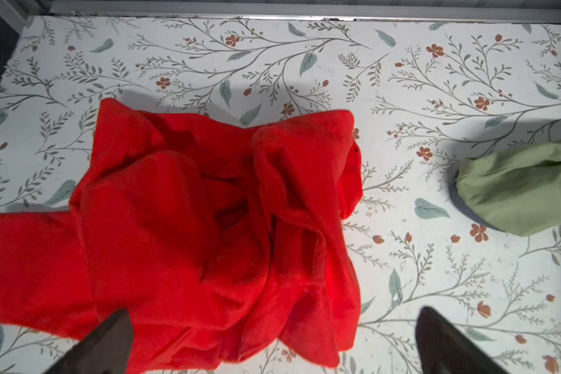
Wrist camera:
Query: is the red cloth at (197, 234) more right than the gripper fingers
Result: No
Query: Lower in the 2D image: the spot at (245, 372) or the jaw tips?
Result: The spot at (245, 372)
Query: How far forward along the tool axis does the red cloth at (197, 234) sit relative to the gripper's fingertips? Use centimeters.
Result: 9.5 centimeters
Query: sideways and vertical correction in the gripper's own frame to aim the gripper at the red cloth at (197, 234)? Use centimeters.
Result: Left by 5.0 centimeters, down by 4.3 centimeters
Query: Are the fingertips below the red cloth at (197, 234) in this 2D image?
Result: Yes
